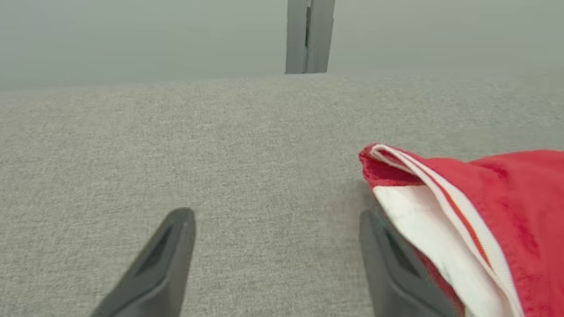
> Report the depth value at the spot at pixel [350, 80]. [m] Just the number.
0.388
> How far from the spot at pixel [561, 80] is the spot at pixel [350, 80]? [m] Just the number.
0.206
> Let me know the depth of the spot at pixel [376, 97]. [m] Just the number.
0.353
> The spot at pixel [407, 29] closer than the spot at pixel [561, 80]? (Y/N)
N
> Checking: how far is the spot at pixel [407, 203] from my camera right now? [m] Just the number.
0.198
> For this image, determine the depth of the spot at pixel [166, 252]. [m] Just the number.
0.084
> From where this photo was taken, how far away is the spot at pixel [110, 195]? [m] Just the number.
0.237
